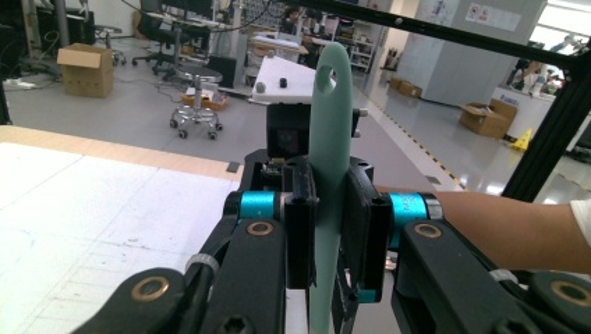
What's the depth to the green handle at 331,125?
0.3 feet
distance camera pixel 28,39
9.2 feet
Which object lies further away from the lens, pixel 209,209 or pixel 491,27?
Pixel 491,27
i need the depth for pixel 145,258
1.1 feet
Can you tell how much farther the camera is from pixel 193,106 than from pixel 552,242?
6.8 feet
